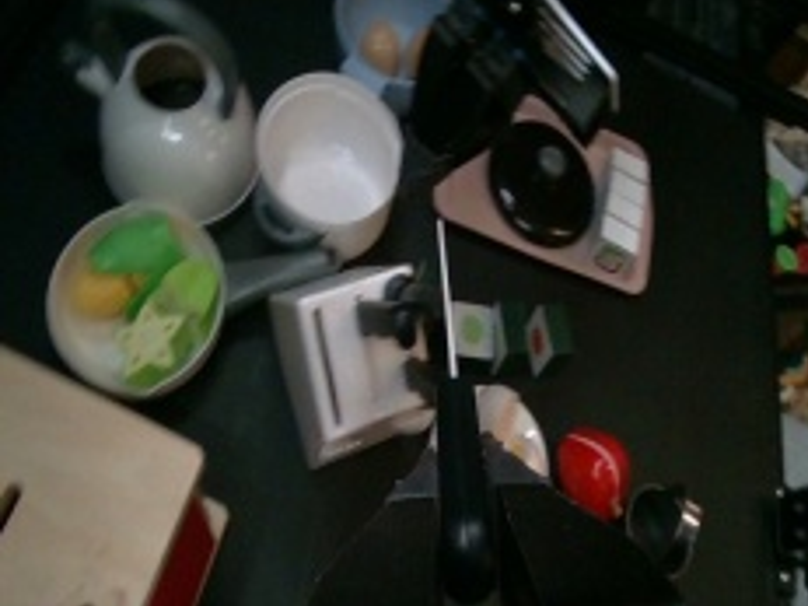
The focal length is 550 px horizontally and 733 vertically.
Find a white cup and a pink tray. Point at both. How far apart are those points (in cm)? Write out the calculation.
White cup: at (323, 155), depth ≈ 47.6 cm
Pink tray: at (638, 271), depth ≈ 51.5 cm
Offset across the image ≈ 29.5 cm
Depth offset = 51.5 - 47.6 = 3.9 cm
Straight-line distance = √(offset across the image² + depth offset²) = √(29.5² + 3.9²) = 29.8 cm
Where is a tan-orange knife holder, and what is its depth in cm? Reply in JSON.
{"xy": [92, 551], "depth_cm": 25.7}
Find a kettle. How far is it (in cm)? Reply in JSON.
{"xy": [169, 113], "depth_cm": 39.5}
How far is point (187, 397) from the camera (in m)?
0.40
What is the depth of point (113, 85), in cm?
40.4
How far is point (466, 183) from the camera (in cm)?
50.4
